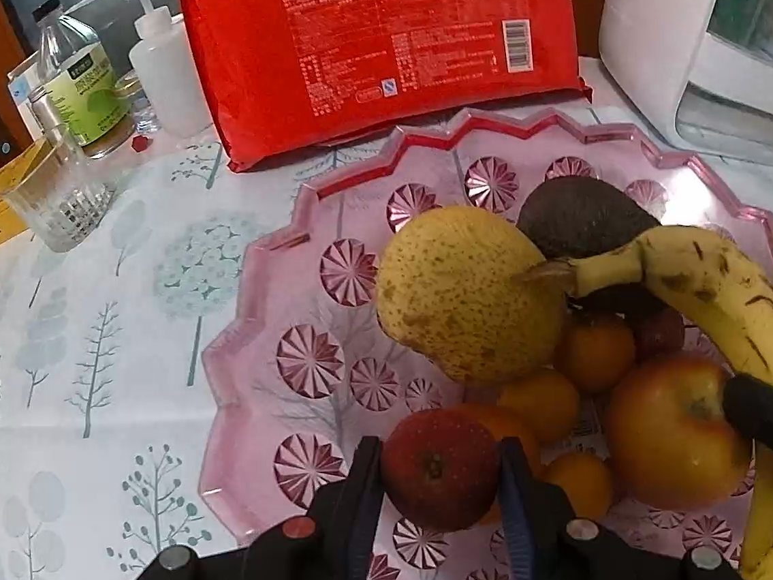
If the robot finishes with the small red apple at (440, 469) and moves on to the dark avocado, is its sideways motion in the image to the right or left?
Answer:
right
If a sensor reports each object's distance from the lens in meters, which reading would be lower, the dark avocado or the small red apple at (440, 469)?
Answer:
the small red apple
Suppose you stand behind the camera facing the same way. Which shoulder, left or right, is the big orange-red apple at (668, 435) closer to?
Answer:
right
Numbering the items starting from the image's left edge, which gets number 1, the dark avocado or the yellow pear?
Answer:
the yellow pear
To pass between the big orange-red apple at (668, 435) and the small red apple at (440, 469) without going around either, which side of the small red apple at (440, 469) should the fingers skim past, right or left?
Answer:
right
